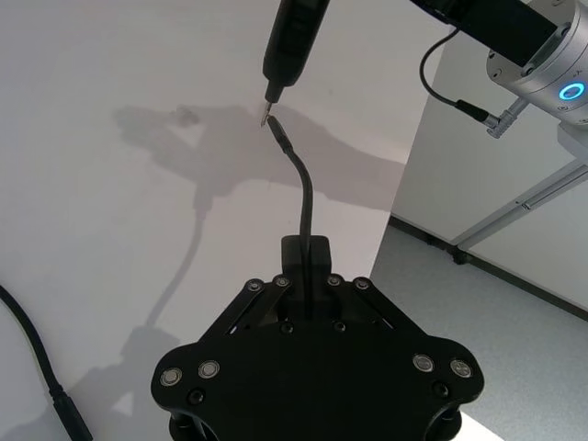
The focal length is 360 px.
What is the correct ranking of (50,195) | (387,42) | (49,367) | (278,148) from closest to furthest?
(49,367), (50,195), (278,148), (387,42)

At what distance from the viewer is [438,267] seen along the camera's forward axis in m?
1.387

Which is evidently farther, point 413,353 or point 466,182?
point 466,182

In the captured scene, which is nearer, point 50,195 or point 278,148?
point 50,195

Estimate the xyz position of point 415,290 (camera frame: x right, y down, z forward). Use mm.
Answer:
(436, 244, 1284)

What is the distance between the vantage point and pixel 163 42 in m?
0.407

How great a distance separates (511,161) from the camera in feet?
3.050

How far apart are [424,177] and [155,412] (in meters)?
1.041

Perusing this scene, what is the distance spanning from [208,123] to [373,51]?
0.404 meters

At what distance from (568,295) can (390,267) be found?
644mm

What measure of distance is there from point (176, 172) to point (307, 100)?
22.2cm

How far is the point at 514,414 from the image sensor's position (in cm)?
115.7

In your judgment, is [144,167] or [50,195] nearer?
[50,195]

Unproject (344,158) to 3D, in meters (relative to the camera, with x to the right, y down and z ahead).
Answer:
(0.062, -0.076, 0.435)

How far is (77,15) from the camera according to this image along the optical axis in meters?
0.371

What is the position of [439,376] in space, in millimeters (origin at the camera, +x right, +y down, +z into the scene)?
(43, 45, 105)

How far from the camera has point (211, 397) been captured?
101 mm

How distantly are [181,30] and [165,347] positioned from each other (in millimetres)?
374

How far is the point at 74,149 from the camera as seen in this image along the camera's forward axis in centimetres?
28.7

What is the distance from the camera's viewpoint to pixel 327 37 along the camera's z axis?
586 millimetres

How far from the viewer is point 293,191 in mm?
368

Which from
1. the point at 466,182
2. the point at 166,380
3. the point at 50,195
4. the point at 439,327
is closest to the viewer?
the point at 166,380

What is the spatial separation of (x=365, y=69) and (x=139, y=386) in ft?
1.791
